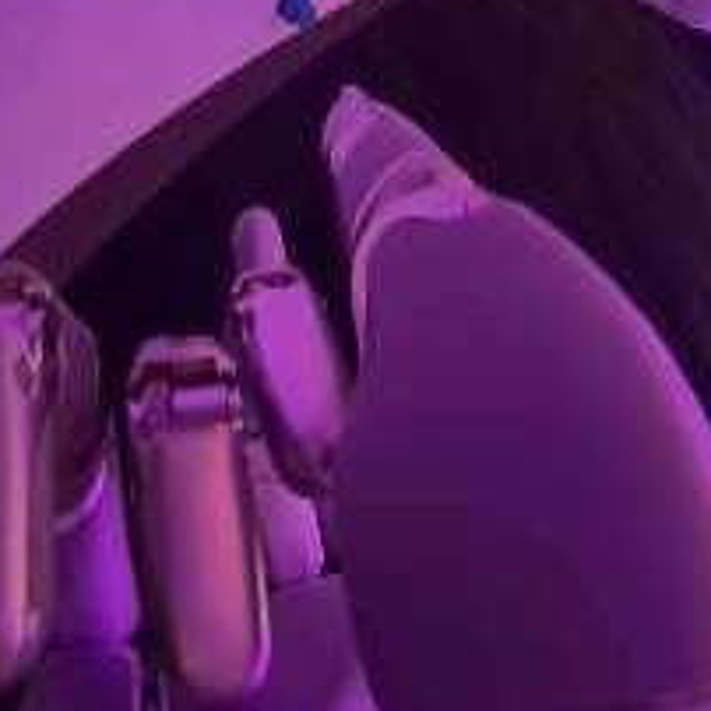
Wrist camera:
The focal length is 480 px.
Prompt: What's the depth of point [181, 8] in this frame (mm)?
Response: ~192 millimeters

Prompt: Point [596, 40]: more than 3000 millimeters from the lens or not? Return a boolean.
Response: false

Prompt: Say the depth of point [652, 114]. Measure in mm.
Response: ~1400 millimeters

Prompt: Which is the closer of the two, point [65, 12] or point [293, 1]?
Response: point [65, 12]

Prompt: What's the camera's distance to point [107, 107] (mm)?
Response: ~197 millimeters

Prompt: I want to know how far point [684, 96] is from point [65, 12]. Measure in mm.
Response: ~2269 millimeters

